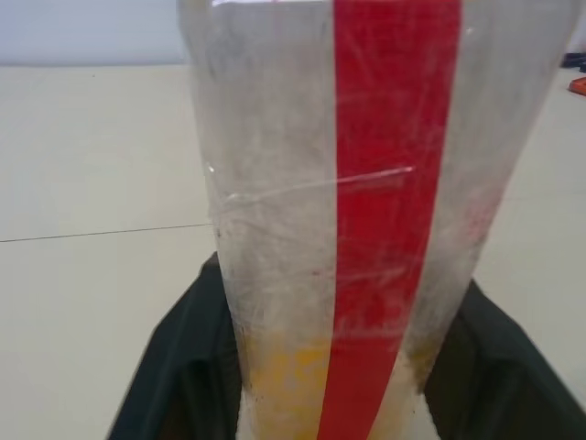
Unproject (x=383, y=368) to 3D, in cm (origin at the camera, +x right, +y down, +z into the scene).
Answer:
(1.4, 2.5, 6.1)

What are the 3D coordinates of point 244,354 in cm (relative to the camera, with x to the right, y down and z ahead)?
(-1.0, 2.5, 6.6)

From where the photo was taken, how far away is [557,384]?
6.2cm

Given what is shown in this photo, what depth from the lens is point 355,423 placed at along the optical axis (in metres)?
0.066

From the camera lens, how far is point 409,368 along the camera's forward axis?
63mm

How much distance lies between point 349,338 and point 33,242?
22.7 centimetres

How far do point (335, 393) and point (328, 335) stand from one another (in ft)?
0.041

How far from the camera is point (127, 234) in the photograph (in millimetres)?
220

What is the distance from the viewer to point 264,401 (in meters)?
0.069

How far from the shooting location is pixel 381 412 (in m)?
0.066

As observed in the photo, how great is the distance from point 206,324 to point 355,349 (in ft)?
0.081

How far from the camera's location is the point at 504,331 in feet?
0.212

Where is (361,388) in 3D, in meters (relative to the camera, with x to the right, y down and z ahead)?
(0.011, 0.029, 0.062)

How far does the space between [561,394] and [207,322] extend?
0.061 m

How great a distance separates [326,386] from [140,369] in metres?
0.031

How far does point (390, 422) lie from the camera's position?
0.068 meters

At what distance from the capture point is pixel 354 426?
67 mm
